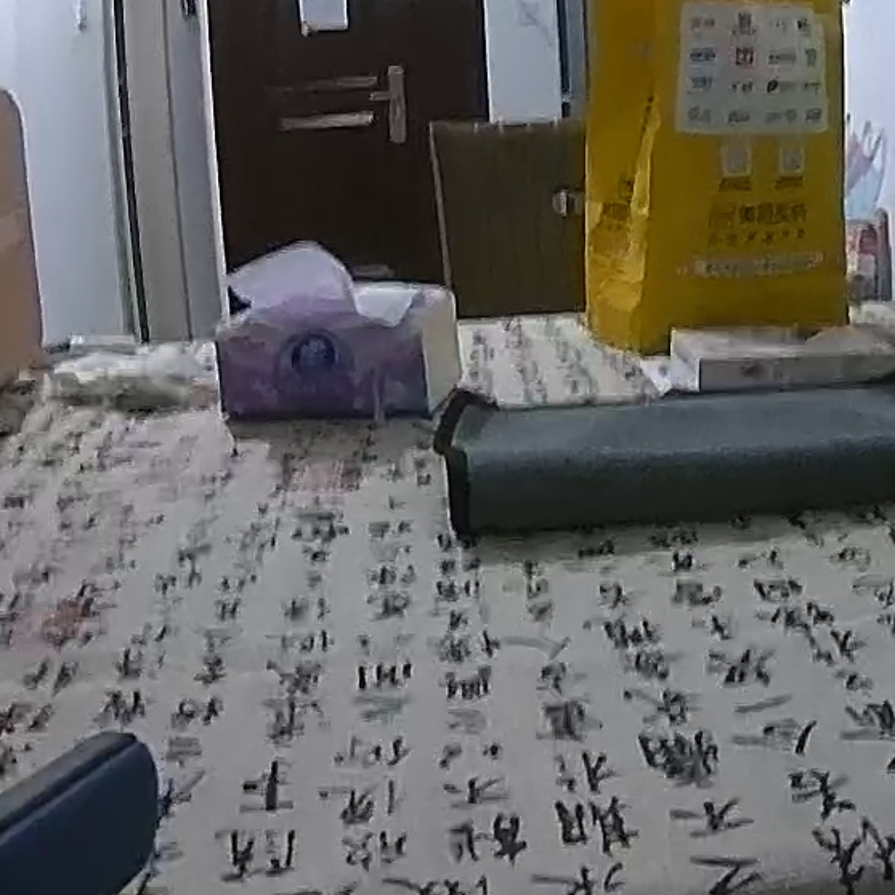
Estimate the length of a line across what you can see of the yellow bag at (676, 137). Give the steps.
True size ~ 19.0 cm
Edges: (587, 139), (840, 134)
Size in pixels = sqrt((840 - 587)**2 + (139 - 134)**2) = 253 px
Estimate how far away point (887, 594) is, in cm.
43.1
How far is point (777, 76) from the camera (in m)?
0.802
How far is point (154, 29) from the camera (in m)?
4.264
